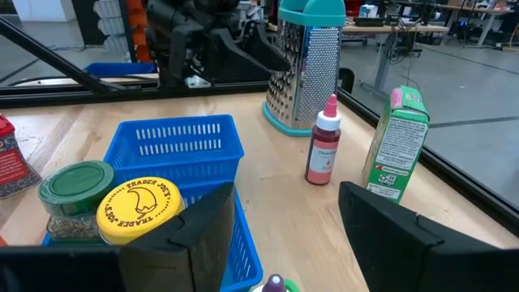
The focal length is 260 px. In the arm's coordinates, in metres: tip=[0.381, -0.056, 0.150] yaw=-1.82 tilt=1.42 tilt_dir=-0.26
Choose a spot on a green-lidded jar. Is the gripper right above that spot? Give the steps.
Green-lidded jar: at (77, 182)
Spot straight below the gripper: below the picture
Error right in the picture: about -0.132 m
Error up in the picture: about 0.054 m
Picture right, in the arm's axes = (cos(yaw), sin(yaw)) = (cos(-1.82), sin(-1.82)) = (-0.247, -0.969)
Picture up, in the arm's axes = (-sin(yaw), cos(yaw)) = (0.969, -0.247)
Move = error right * picture right + error up * picture up = -0.132 * (-0.247, -0.969) + 0.054 * (0.969, -0.247) = (0.085, 0.115) m
Goal = tip + move = (0.381, -0.056) + (0.085, 0.115) = (0.466, 0.059) m
Length of the move = sqrt(0.085^2 + 0.115^2) = 0.143 m
Lined up (within 0.02 m)? 0.143 >= 0.02, so no
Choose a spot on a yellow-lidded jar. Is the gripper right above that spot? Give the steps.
Yellow-lidded jar: at (139, 206)
Spot straight below the gripper: below the picture
Error right in the picture: about -0.083 m
Error up in the picture: about 0.036 m
Picture right, in the arm's axes = (cos(yaw), sin(yaw)) = (cos(-1.82), sin(-1.82)) = (-0.247, -0.969)
Picture up, in the arm's axes = (-sin(yaw), cos(yaw)) = (0.969, -0.247)
Move = error right * picture right + error up * picture up = -0.083 * (-0.247, -0.969) + 0.036 * (0.969, -0.247) = (0.055, 0.072) m
Goal = tip + move = (0.381, -0.056) + (0.055, 0.072) = (0.436, 0.016) m
Length of the move = sqrt(0.055^2 + 0.072^2) = 0.091 m
Lined up (within 0.02 m)? 0.091 >= 0.02, so no
